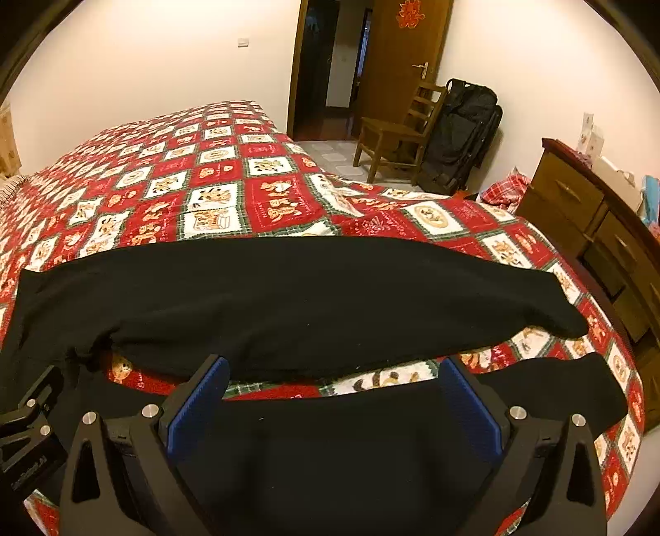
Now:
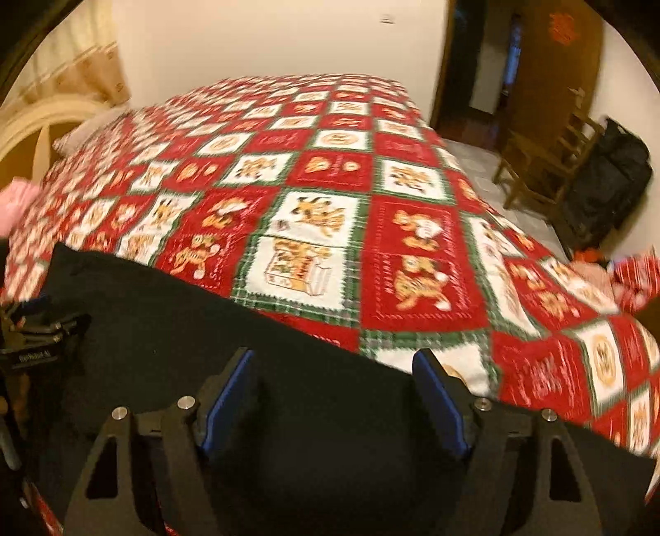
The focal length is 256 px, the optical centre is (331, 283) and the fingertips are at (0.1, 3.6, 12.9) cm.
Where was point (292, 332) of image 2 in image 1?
[218, 241]
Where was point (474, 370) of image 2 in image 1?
[322, 230]
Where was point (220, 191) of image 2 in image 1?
[146, 203]
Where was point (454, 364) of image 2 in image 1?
[310, 232]
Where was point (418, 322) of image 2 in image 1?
[285, 223]
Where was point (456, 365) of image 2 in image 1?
[312, 232]
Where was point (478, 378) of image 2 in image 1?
[326, 231]
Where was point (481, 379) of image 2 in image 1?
[328, 232]
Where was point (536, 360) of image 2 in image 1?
[365, 220]
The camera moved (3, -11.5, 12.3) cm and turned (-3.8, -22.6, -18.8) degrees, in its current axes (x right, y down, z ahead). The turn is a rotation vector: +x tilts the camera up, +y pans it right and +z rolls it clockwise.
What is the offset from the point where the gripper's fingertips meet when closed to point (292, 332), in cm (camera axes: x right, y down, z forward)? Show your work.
Same point in image 1: (218, 241)
Lens distortion: too large to triangulate
Depth ≈ 15.7 cm
Right of the camera = (x - centre x) × depth / focal length = (292 - 331) × 15.7 / 256 = -2.4 cm
Down from the camera = (y - centre y) × depth / focal length = (332 - 283) × 15.7 / 256 = 3.0 cm
Offset = (right, down, depth) - fingertips = (-2.4, 3.0, 15.7) - (0.1, 3.6, 12.9) = (-2.5, -0.6, 2.8) cm
Would the fingertips close on that exact spot? no
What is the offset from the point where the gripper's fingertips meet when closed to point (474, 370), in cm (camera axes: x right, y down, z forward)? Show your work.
Same point in image 1: (322, 230)
Lens distortion: too large to triangulate
Depth ≈ 14.0 cm
Right of the camera ≈ 9.2 cm
Down from the camera ≈ 5.7 cm
Offset = (right, down, depth) - fingertips = (9.2, 5.7, 14.0) - (0.1, 3.6, 12.9) = (9.1, 2.1, 1.1) cm
Would the fingertips close on that exact spot? no
